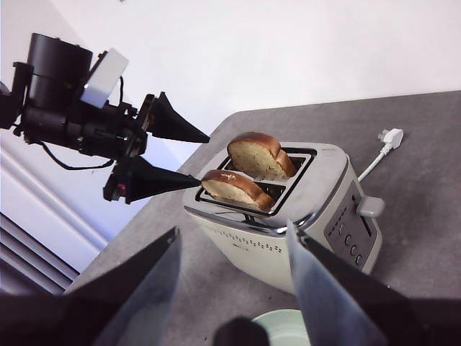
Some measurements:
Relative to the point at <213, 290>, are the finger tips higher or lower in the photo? In the photo, the finger tips appear higher than the point at <213, 290>.
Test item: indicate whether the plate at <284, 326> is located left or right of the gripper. Right, judging by the image.
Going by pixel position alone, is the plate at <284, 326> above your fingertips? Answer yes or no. No.
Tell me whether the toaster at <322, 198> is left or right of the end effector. The toaster at <322, 198>? right.
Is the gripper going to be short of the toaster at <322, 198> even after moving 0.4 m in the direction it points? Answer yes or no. No.
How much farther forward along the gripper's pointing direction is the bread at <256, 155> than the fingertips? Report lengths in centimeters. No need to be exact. Approx. 32 cm.
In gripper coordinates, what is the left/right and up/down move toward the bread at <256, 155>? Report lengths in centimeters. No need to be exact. You'd move 3 cm right and 7 cm down.
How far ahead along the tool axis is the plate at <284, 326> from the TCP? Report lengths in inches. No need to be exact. Around 9 in to go.
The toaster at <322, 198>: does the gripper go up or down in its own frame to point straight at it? The gripper should go down.
